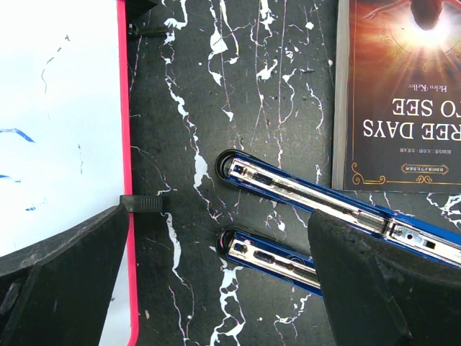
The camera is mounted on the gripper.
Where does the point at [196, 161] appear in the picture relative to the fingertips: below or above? The point at [196, 161] appears above the fingertips in the picture.
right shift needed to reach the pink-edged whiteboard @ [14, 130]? no
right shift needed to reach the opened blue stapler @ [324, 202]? yes
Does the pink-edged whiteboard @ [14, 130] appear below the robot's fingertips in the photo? No.
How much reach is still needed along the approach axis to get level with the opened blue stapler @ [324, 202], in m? 0.056 m forward.
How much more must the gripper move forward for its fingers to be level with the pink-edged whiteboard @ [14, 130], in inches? Something like 2.3 in.
